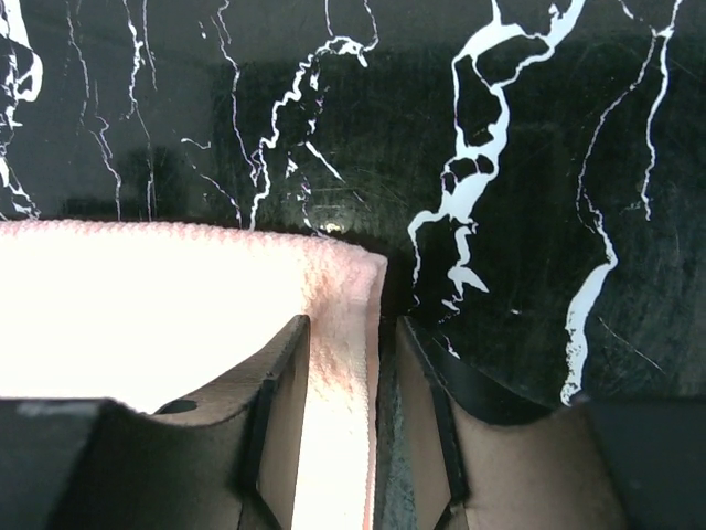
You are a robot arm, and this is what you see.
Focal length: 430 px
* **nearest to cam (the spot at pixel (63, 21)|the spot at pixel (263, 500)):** The spot at pixel (263, 500).
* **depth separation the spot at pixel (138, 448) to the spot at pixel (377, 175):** 103 mm.
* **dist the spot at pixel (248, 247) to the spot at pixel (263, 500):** 94 mm.
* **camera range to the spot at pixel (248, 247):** 154 mm.
